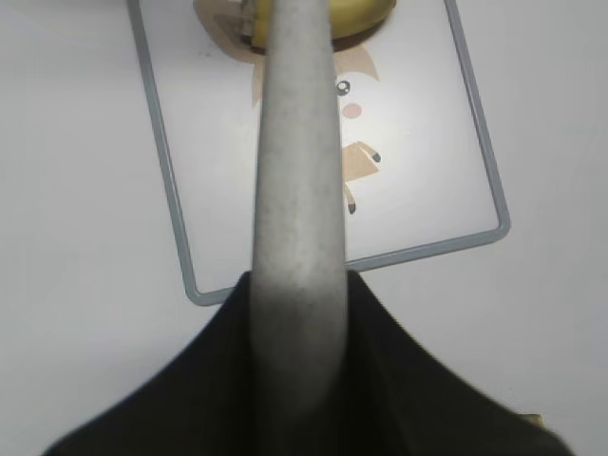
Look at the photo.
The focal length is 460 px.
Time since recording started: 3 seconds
### Quick check: how far is the board at (399,142) from the spot at pixel (402,425) (inches)? Round it. Leave out the unit.
11

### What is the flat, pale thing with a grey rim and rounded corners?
A board with a cartoon animal on it

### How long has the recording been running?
3 seconds

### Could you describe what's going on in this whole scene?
A long grey shaft with a dark base, probably part of the gripper, runs up the middle of the view and blocks much of it. Behind it, a white board with a grey rim and a cartoon animal drawing lies on a pale surface. A shiny yellow object rests near the top of the board.

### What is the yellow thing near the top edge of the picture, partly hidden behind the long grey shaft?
It is a smooth, rounded yellow object, possibly a piece of fruit such as a banana, but too much of it is hidden to be sure.

### does the spot at pixel (402,425) exceed 1.1 inches in distance from the camera
Yes

### Camera distance of the board at (399,142) (inches)? Round it. Leave out the unit.
13

### Please report the distance between the lens and the spot at pixel (190,303). Use inches. Round it. Leave out the unit.
13

